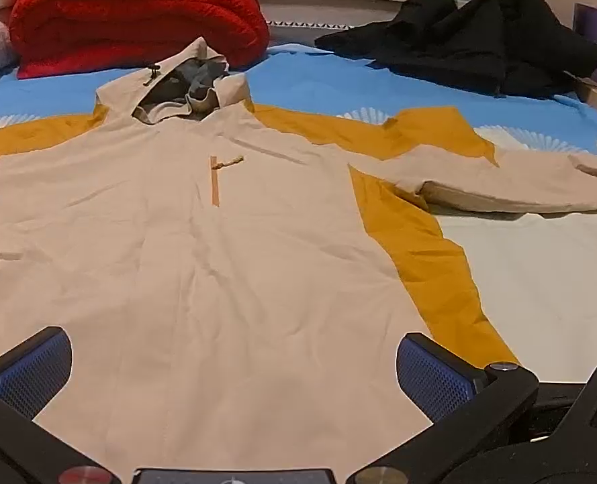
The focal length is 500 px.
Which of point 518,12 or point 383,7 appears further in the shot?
point 383,7

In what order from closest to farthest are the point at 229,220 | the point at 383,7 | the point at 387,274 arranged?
1. the point at 387,274
2. the point at 229,220
3. the point at 383,7

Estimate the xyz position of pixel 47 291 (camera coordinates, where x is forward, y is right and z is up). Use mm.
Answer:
(382, -209, -44)

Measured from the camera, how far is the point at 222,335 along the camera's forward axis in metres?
0.355

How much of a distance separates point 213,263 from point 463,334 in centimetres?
22.0

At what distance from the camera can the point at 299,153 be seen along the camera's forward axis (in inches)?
26.15

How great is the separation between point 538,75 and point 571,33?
146 millimetres

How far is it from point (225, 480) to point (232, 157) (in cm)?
61.0

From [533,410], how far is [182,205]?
48.8 centimetres

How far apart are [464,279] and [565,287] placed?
0.440 ft

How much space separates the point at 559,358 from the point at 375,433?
0.640 ft

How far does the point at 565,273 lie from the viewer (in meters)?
0.484

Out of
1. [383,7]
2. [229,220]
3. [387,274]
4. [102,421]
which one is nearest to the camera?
[102,421]

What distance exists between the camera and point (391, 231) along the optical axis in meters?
0.516

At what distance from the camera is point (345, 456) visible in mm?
278

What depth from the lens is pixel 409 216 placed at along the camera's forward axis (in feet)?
1.792

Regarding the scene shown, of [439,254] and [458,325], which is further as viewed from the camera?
[439,254]

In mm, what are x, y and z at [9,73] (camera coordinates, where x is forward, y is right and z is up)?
(991, -677, 398)

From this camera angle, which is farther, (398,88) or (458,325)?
(398,88)

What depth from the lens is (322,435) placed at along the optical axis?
289mm

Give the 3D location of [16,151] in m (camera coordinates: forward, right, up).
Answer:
(0.629, -0.402, 0.129)

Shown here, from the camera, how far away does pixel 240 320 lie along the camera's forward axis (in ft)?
1.211

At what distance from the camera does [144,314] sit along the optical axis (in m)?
0.357
